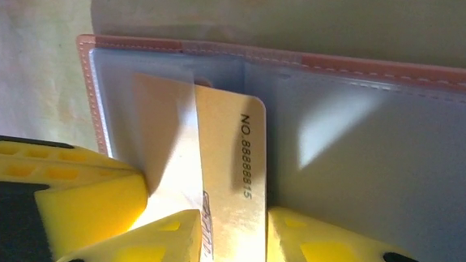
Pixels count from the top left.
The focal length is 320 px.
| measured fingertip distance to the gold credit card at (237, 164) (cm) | 2.1 |
